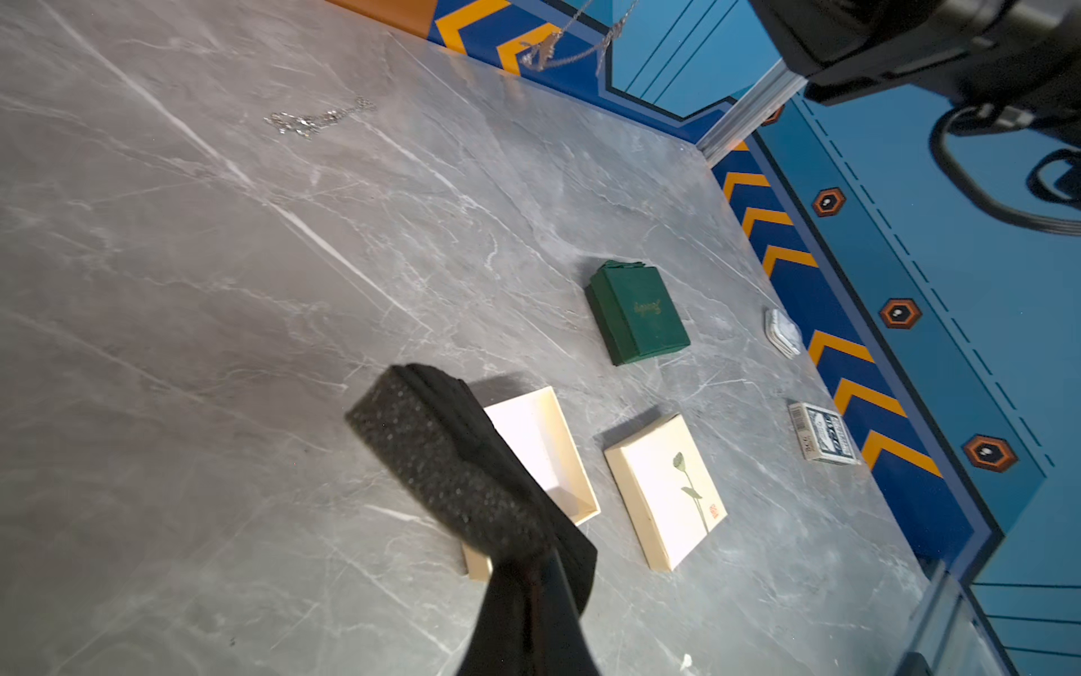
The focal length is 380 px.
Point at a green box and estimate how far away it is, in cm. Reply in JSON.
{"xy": [643, 332], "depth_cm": 34.7}
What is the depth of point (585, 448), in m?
0.31
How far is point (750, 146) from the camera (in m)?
0.73
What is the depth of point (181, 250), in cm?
21.7
